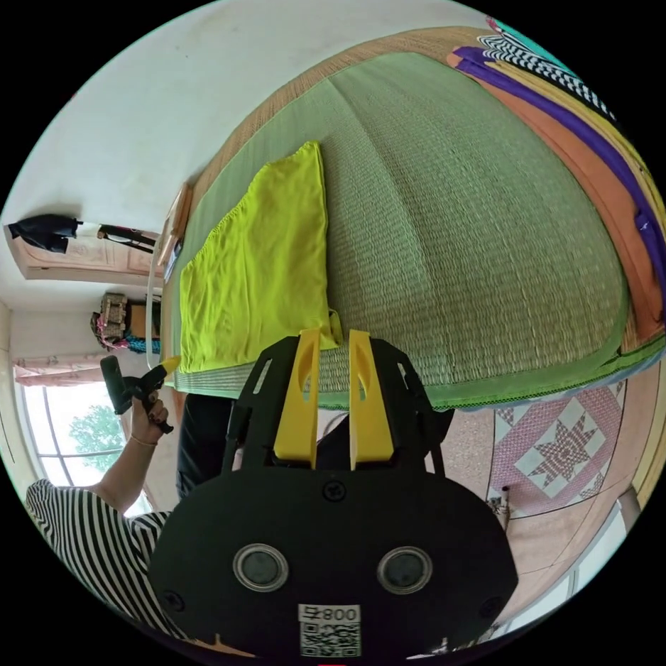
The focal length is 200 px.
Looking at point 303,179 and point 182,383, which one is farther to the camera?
point 182,383

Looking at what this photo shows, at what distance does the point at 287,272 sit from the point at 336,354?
0.556 ft

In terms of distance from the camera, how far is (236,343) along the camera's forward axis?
0.458 m

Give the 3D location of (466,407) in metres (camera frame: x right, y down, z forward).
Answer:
(0.147, 0.080, 0.181)

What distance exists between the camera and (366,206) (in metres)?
0.269

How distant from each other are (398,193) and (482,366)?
249mm

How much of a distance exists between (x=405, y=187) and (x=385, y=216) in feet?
0.183

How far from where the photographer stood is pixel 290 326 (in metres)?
0.328

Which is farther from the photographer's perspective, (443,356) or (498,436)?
(498,436)

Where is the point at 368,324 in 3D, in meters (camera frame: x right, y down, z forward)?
(0.047, -0.012, 0.261)

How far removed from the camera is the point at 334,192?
1.001 feet

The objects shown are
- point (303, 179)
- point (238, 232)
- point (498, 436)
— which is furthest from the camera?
point (498, 436)

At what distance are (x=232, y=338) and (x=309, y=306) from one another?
11.00 inches

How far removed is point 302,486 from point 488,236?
27.7 cm

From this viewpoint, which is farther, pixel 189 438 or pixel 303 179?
pixel 189 438

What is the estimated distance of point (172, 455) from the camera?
108.67 inches

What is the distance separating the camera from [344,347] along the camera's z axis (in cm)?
27.5

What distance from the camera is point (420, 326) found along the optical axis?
0.720 feet

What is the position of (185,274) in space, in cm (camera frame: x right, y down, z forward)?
(-65.7, -26.7, 72.8)

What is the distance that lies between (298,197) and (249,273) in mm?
197

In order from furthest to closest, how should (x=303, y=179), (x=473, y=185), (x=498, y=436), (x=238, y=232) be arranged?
(x=498, y=436), (x=238, y=232), (x=303, y=179), (x=473, y=185)

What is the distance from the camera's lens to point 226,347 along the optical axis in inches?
19.15

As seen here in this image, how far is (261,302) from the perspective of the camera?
0.390m
